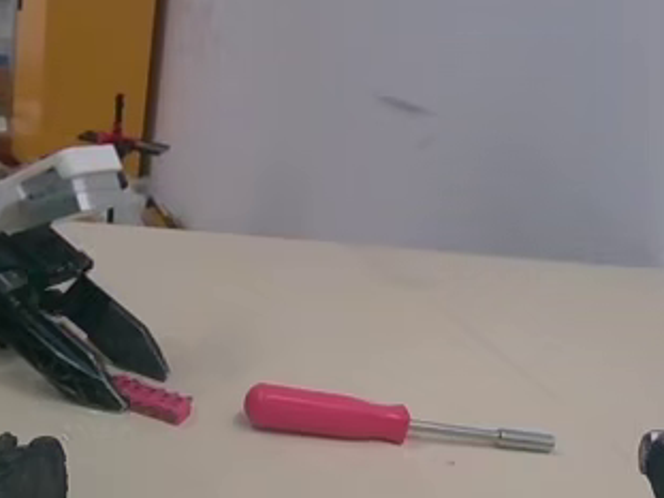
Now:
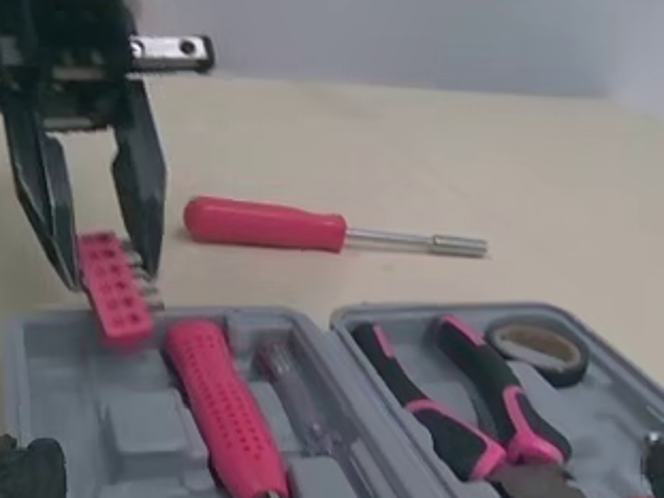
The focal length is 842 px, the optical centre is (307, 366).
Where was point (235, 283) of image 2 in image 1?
[295, 480]
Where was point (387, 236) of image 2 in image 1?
[451, 428]
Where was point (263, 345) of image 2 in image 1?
out of view
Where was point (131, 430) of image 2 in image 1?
out of view
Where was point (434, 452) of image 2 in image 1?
out of view
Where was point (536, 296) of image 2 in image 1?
out of view
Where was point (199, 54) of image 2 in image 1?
moved
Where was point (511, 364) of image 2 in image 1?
out of view
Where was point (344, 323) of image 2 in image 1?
out of view
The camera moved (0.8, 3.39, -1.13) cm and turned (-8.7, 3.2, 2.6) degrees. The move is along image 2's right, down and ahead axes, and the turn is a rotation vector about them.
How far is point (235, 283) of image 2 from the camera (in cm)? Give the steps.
Match in image 1: (295, 480)
Lens distortion: small
Without the rotation = (295, 480) rotated by (8.7, -3.2, -2.6) degrees = (250, 353)
Shift in y = 353 − 283 = 70 px
Pixels from centre = 353 − 366 = -13 px
Depth = (focal length × move down − pixels from centre × move ahead) / shift = (842 × 3.39 − (-13) × (-1.13)) / 70 = (2854.38 − 14.69) / 70 = 2839.69 / 70 = 40.6 cm
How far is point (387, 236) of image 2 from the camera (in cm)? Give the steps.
Match in image 1: (451, 428)
Lens distortion: small
Without the rotation = (451, 428) rotated by (8.7, -3.2, -2.6) degrees = (403, 294)
Shift in y = 294 − 236 = 58 px
Pixels from centre = 294 − 366 = -72 px
Depth = (focal length × move down − pixels from centre × move ahead) / shift = (842 × 3.39 − (-72) × (-1.13)) / 58 = (2854.38 − 81.36) / 58 = 2773.02 / 58 = 47.8 cm
